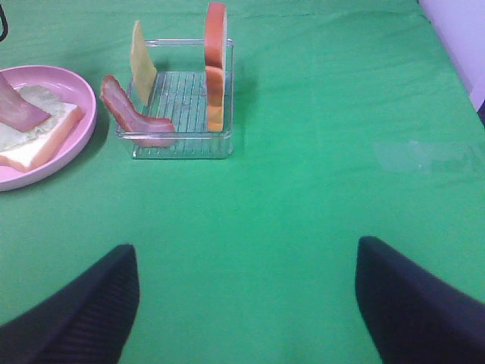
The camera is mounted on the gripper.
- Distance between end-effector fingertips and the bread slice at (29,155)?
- About 40.2 cm straight-line.
